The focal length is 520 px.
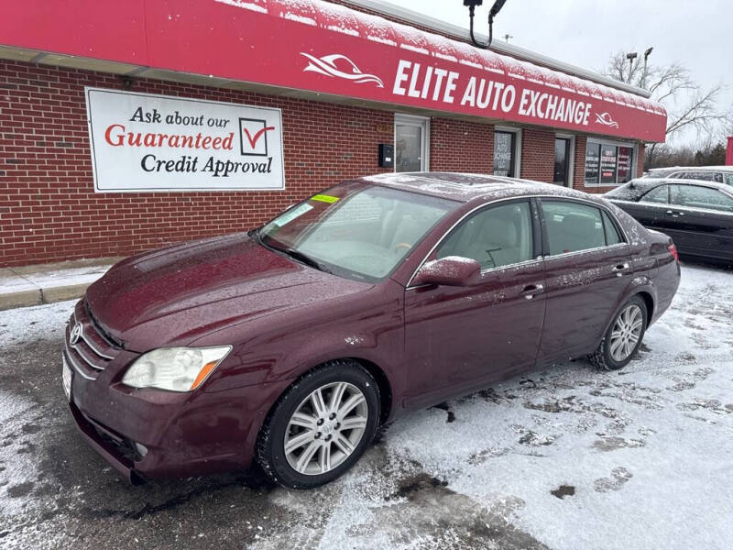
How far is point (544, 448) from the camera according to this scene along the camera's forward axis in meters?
3.02

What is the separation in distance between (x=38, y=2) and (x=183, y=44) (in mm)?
1495

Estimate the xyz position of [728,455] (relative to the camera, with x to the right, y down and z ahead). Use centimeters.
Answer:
(209, 104, 300)

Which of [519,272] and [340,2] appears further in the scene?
[340,2]

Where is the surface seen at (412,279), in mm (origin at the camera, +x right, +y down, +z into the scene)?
(251, 22, 2820)

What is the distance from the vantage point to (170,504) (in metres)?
2.41

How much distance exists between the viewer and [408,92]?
8.90 meters

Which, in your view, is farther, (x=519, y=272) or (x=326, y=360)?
(x=519, y=272)

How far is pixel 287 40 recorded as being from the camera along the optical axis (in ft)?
23.1

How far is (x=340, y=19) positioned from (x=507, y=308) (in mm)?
6175

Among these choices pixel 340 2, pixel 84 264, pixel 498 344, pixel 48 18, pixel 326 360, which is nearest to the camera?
pixel 326 360

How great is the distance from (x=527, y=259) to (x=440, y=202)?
696mm

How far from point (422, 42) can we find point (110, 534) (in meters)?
8.84

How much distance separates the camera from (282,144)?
340 inches

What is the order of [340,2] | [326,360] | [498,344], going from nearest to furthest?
[326,360] < [498,344] < [340,2]

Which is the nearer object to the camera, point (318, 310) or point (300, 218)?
point (318, 310)

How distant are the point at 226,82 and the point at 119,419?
603 centimetres

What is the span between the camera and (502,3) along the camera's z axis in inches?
402

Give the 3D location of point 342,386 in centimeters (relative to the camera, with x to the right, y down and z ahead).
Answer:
(-12, 55, 257)

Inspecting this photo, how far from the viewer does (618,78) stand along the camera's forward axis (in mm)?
50906

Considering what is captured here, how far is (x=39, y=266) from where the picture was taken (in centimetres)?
645

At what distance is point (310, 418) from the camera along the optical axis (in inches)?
98.8

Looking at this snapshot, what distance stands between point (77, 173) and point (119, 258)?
1213 mm
